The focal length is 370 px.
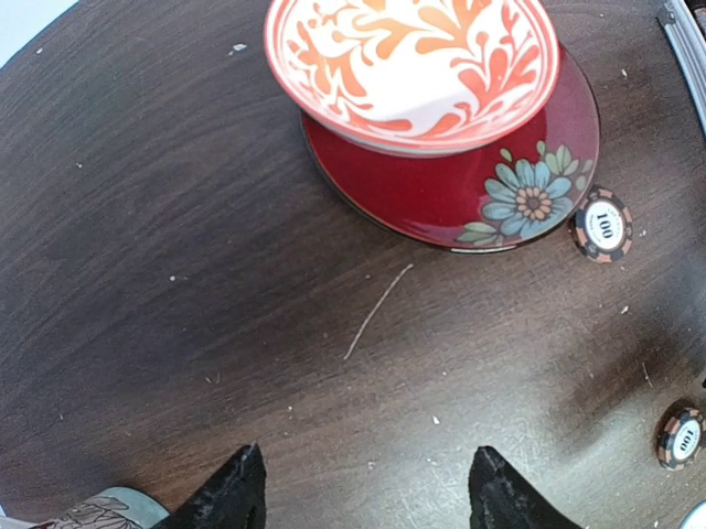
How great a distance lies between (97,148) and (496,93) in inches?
9.16

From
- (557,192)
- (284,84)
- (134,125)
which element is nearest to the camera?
(284,84)

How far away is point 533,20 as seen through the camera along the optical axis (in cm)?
11.9

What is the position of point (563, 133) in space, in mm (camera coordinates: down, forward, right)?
(-75, 167, 106)

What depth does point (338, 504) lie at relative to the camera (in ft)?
0.552

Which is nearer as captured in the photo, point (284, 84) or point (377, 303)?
point (284, 84)

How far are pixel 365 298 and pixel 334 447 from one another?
0.251ft

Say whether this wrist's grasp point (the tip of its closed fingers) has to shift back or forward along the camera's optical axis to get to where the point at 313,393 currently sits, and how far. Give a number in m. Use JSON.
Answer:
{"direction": "forward", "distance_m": 0.080}

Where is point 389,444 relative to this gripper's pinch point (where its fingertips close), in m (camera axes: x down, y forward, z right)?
(0.030, 0.077, 0.012)

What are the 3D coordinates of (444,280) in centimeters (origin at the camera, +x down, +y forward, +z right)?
(0.2, 17.6, 3.9)

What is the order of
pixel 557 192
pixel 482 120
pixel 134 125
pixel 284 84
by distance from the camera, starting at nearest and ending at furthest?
pixel 284 84
pixel 482 120
pixel 557 192
pixel 134 125

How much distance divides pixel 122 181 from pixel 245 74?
96mm

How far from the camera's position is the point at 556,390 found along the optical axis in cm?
17.0

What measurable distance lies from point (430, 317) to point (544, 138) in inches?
4.40

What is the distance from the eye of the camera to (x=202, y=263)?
0.179 metres

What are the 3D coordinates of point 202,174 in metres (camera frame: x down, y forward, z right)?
(-0.055, 0.183, -0.086)

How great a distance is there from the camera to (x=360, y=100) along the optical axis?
0.515ft

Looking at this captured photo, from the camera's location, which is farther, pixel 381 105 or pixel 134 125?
pixel 134 125

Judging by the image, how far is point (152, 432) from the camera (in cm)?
17.3

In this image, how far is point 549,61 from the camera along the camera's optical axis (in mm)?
115

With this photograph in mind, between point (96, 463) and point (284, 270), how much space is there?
17.7 centimetres

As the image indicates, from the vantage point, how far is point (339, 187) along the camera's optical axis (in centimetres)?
16.1

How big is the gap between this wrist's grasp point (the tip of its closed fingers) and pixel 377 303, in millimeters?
92

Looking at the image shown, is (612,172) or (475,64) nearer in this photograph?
(475,64)

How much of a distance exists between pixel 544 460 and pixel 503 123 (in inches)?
6.60

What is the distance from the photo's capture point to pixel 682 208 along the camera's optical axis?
0.175 metres

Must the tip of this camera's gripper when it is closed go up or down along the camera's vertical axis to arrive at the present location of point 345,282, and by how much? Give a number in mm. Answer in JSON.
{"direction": "up", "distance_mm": 50}
